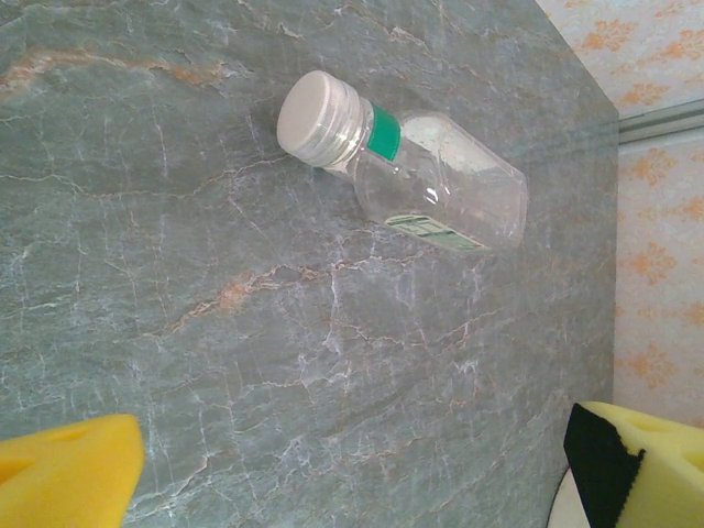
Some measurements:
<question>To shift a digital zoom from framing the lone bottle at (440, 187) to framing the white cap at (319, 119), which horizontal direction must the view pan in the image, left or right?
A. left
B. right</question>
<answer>A</answer>
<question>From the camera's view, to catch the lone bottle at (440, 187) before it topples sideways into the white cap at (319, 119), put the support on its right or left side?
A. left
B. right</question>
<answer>A</answer>
